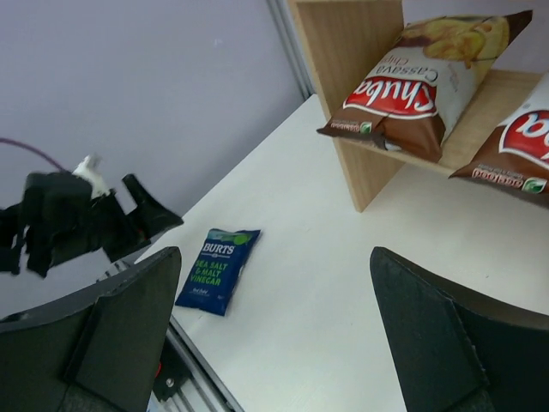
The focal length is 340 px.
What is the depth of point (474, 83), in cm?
44.1
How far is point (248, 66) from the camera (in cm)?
89.4
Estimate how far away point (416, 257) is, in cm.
58.3
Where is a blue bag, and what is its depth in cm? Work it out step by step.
Pixel: (212, 279)
Endpoints: (199, 308), (232, 233)
Size in the image = √((232 - 199)² + (308 - 233)²) = 82 px
Real size ≈ 17.2 cm
Distance from the camera = focal length · real size / size in the image = 340 · 17.2 / 82 = 71.3 cm
